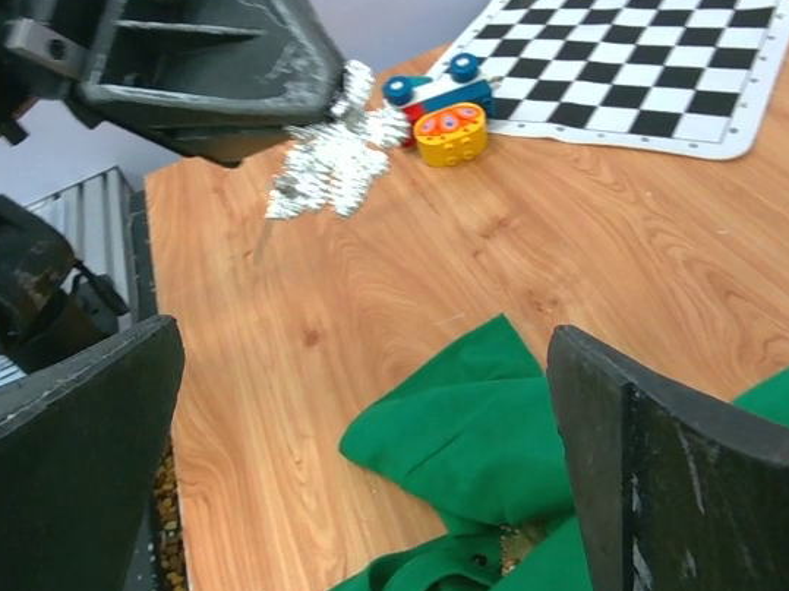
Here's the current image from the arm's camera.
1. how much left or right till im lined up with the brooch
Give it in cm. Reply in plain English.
The side offset from the fingertips to the brooch works out to 0.6 centimeters left.
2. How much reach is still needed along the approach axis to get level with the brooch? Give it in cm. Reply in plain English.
Looking down the gripper's axis, the fingertips are behind the brooch by 3.1 centimeters.
